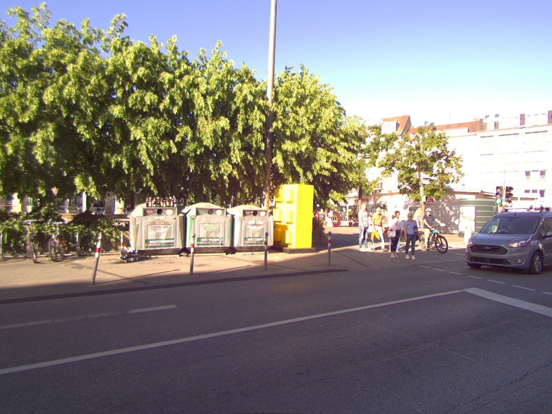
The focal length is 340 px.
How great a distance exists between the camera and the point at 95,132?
410 inches

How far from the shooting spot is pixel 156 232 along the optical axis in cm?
1003

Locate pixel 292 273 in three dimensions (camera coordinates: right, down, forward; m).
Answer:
(0.42, 1.68, 8.99)

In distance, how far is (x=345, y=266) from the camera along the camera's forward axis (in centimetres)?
1052

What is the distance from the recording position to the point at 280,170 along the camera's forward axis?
13334 millimetres

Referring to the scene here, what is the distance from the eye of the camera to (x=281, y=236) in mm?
13115

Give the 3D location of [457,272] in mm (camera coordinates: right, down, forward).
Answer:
(5171, 1792, 9745)

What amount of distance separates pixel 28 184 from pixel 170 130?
429cm

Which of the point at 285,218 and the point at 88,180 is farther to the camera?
the point at 285,218

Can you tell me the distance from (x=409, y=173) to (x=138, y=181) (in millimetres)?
19004

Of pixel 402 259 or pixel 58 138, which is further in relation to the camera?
pixel 402 259

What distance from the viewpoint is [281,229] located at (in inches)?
519

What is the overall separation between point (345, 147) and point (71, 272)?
1026cm

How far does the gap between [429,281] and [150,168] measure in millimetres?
8816

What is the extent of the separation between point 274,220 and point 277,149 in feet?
9.08

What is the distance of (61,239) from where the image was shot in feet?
32.3

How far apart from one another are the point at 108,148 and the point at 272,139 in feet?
19.6

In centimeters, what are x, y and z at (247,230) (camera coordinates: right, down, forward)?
(-96, 76, 1143)

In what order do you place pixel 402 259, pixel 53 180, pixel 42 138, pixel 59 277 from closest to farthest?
pixel 59 277 < pixel 42 138 < pixel 53 180 < pixel 402 259

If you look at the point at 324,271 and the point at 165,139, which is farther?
the point at 165,139

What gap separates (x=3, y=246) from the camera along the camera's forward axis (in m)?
9.41

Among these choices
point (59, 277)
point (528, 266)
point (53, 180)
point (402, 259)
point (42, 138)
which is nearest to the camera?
point (59, 277)

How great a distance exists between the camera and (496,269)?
408 inches
